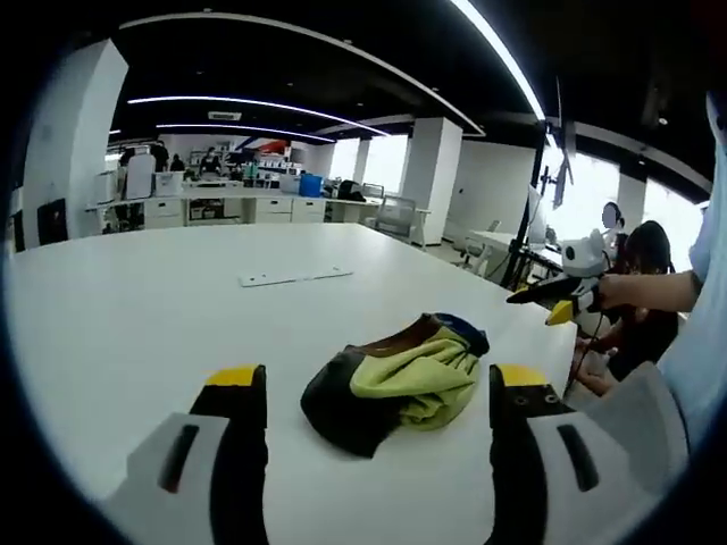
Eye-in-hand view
Q: Depth check: is pixel (207, 269) in front of pixel (481, 152) from the camera's point of view? (Y/N)
A: Y
Q: Give the 3D distance separating pixel (207, 269) and pixel (350, 80). No need to be exact.
A: Looks like 3.9m.
Q: hey which is further back, pixel (474, 72) or pixel (248, 95)
A: Farther: pixel (248, 95)
Q: Check if pixel (350, 80) is closer to camera than pixel (502, 153). (Y/N)
A: Y
